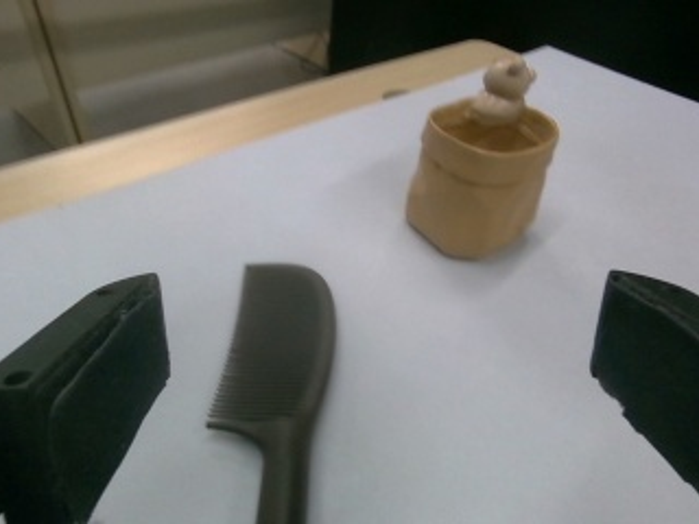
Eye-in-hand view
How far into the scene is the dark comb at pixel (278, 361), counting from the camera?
22.3 centimetres
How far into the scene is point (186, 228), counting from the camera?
29.3 centimetres
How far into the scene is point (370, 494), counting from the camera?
19.2 centimetres
